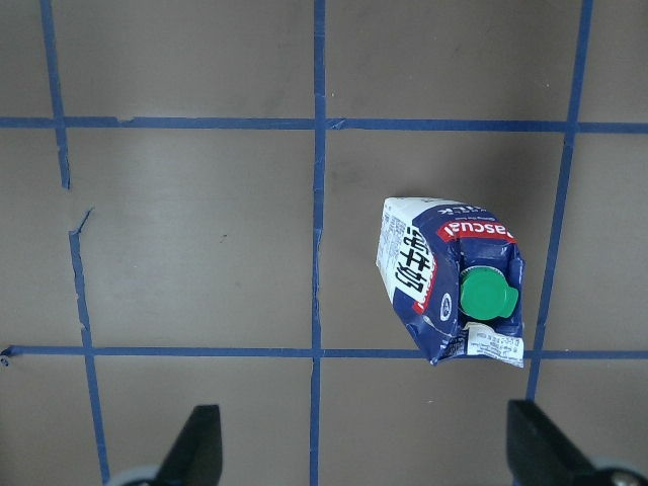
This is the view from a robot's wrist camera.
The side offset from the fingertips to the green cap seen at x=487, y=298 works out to 3.4 inches to the right.
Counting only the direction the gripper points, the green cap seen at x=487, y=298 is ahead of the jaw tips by 5.0 inches.
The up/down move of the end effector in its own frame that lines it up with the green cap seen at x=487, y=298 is 0.5 inches up.
